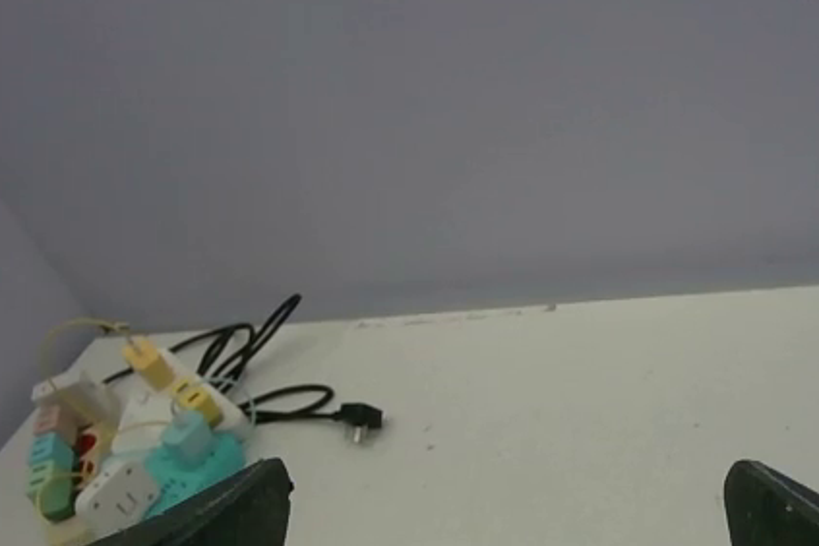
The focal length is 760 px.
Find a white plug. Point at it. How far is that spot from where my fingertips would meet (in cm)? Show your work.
Where the fingertips would meet: pixel (506, 479), depth ≈ 14.9 cm
White plug: pixel (121, 492), depth ≈ 66.7 cm
Forward = object depth − fingertip depth = 66.7 − 14.9 = 51.8 cm
Right of the fingertips ≈ -34.5 cm
Down from the fingertips ≈ 7.5 cm
Distance = √(forward² + right² + down²) = √(51.8² + (-34.5)² + 7.5²) = 62.7 cm
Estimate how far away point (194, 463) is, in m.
0.727
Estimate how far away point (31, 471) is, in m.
0.725
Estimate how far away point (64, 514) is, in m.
0.730
